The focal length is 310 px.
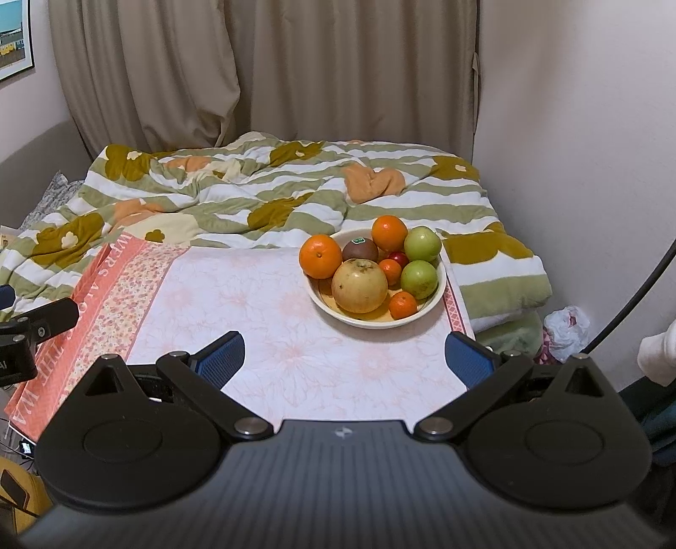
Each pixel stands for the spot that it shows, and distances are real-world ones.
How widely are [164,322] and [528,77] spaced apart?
1.202 metres

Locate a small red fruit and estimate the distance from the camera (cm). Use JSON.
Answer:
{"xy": [398, 256], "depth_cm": 46.4}

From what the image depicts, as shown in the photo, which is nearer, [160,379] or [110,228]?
[160,379]

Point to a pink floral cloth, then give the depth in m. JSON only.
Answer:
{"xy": [262, 313], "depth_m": 0.427}

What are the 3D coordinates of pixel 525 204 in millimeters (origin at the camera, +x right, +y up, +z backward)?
(646, 195, -959)

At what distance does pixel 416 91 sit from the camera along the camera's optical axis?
4.425ft

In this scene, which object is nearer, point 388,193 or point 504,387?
point 504,387

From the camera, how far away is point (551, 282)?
828 mm

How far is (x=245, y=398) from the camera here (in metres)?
0.329

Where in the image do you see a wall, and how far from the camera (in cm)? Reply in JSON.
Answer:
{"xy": [592, 148], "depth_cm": 57.7}

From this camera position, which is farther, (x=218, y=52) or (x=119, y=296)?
(x=218, y=52)

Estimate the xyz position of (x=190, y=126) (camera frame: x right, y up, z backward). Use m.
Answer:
(-0.742, 0.658, -1.323)

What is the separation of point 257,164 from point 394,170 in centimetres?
54.2

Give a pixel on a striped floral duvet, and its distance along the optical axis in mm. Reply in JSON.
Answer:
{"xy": [254, 190], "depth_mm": 1071}

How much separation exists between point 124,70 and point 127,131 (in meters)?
0.352

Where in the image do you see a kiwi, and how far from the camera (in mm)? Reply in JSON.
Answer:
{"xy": [360, 250], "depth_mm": 458}

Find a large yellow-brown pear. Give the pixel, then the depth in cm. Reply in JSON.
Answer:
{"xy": [359, 285], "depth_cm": 38.5}

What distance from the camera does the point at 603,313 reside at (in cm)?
57.9

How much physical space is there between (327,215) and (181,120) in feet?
3.283

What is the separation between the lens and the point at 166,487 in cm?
3.5

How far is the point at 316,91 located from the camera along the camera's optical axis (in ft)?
4.403

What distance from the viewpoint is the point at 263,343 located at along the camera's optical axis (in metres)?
0.389

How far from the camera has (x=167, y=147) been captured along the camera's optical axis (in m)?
1.362
